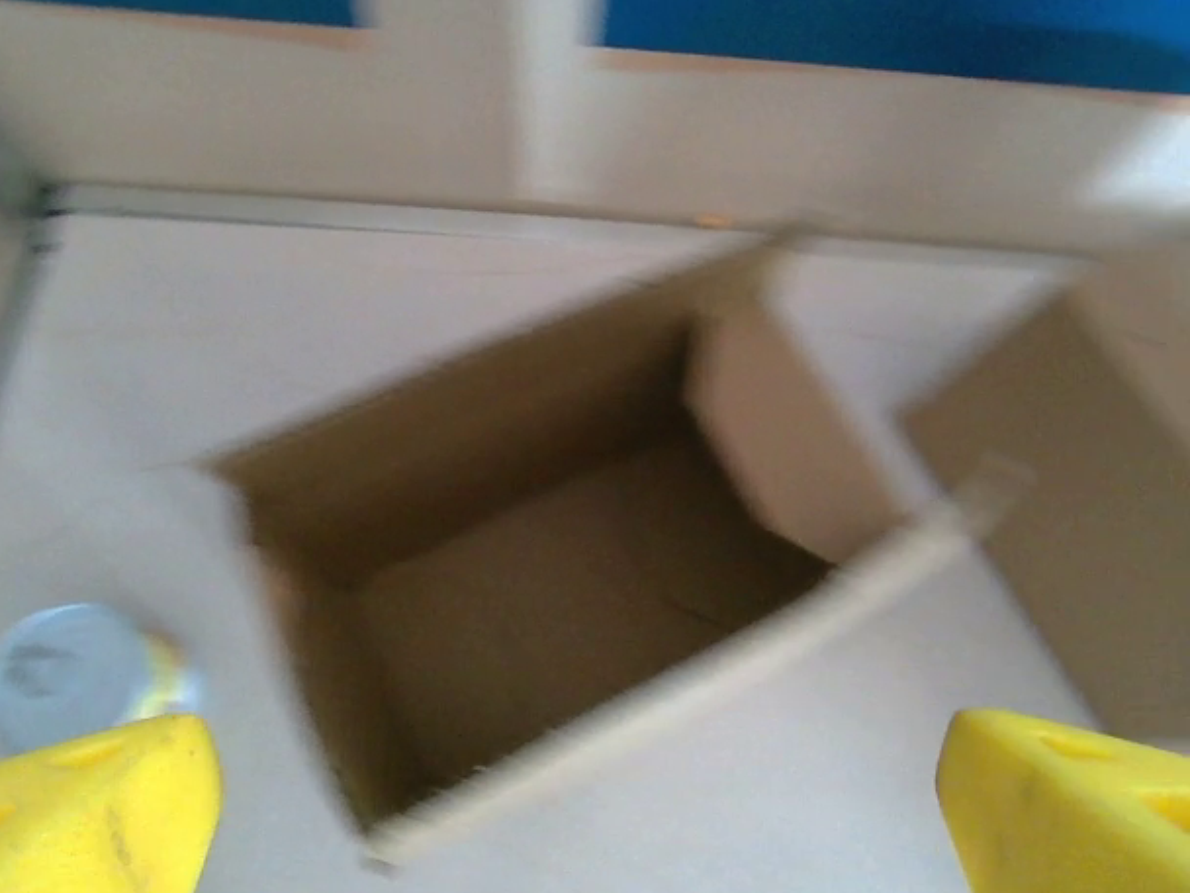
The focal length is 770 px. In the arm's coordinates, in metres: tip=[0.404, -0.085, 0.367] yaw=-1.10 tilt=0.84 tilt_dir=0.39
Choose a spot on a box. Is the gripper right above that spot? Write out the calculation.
Box: pixel (509, 537)
Spot straight below the gripper: (520, 776)
Error right in the picture ≈ -0.009 m
Error up in the picture ≈ 0.132 m
Picture right, in the arm's axes = (cos(yaw), sin(yaw)) = (cos(-1.10), sin(-1.10)) = (0.454, -0.891)
Picture up, in the arm's axes = (-sin(yaw), cos(yaw)) = (0.891, 0.454)
Move = error right · picture right + error up · picture up = -0.009 · (0.454, -0.891) + 0.132 · (0.891, 0.454) = (0.114, 0.068) m
Goal = tip + move = (0.404, -0.085) + (0.114, 0.068) = (0.518, -0.017) m
Distance to move = √(0.114² + 0.068²) = 0.133 m
Lined up (within 0.02 m)? 0.133 ≥ 0.02, so no
